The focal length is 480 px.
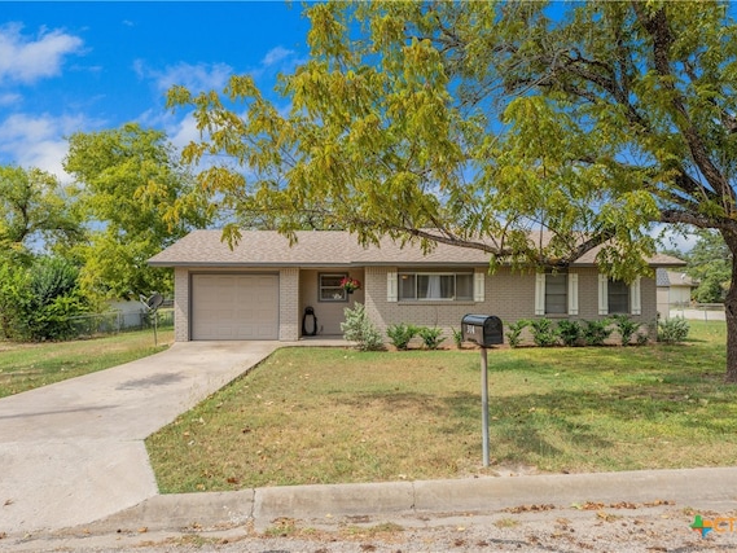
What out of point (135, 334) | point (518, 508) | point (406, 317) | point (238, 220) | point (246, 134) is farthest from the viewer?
point (135, 334)

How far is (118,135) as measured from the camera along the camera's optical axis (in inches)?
1133

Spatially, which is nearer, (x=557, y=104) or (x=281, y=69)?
(x=281, y=69)

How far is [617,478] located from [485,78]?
6.01 m

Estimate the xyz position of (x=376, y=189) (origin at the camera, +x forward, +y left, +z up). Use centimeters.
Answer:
(508, -9, 92)

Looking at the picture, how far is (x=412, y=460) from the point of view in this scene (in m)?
4.45

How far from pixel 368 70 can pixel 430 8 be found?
248cm

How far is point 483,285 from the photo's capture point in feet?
48.1

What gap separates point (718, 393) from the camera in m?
7.12

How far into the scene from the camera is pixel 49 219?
28.7 meters

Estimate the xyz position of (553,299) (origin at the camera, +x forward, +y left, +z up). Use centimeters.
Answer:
(1492, -587, -74)

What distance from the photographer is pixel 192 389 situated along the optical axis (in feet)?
26.4

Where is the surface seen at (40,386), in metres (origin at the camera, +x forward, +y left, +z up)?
(8.35, 5.57, -1.87)

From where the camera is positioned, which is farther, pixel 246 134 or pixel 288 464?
pixel 246 134

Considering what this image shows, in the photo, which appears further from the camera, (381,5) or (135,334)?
(135,334)

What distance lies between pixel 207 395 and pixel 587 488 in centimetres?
557

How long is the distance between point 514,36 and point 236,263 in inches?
409

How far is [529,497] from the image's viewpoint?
148 inches

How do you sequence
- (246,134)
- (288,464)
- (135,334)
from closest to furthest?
(288,464), (246,134), (135,334)

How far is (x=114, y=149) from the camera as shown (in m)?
28.7

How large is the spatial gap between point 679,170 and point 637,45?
6.99ft

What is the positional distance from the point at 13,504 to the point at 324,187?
3.81 metres

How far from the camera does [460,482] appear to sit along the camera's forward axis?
12.6 ft
